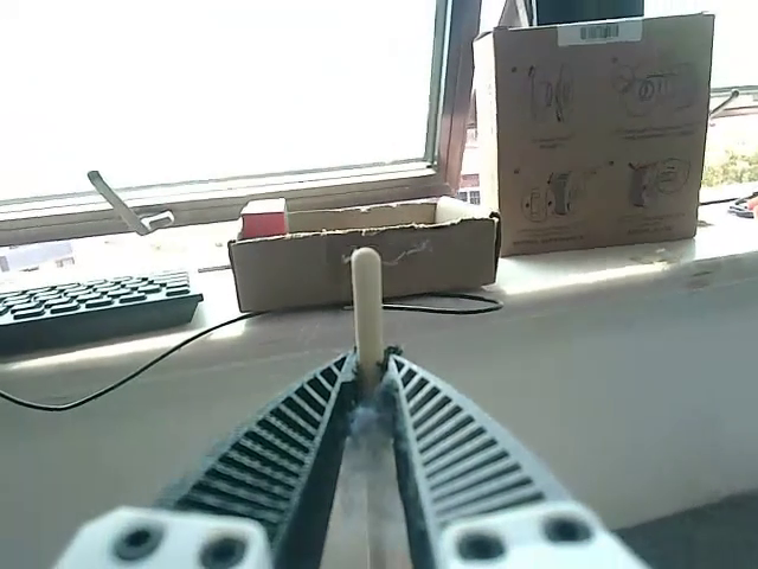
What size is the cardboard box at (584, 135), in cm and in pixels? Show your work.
Physical span: about 19.4 cm
Opposite edges: (479, 143), (706, 126)
Span in the image = sqrt((706 - 479)^2 + (143 - 126)^2) = 228 px
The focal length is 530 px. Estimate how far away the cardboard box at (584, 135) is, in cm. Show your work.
Depth = focal length * physical span / span in the image = 530 * 19.4 / 228 = 45.1 cm
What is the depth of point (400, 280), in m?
0.369
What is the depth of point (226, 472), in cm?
9.3
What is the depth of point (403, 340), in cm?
38.7
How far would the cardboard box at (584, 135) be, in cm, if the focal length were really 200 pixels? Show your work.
Depth = focal length * physical span / span in the image = 200 * 19.4 / 228 = 17.0 cm
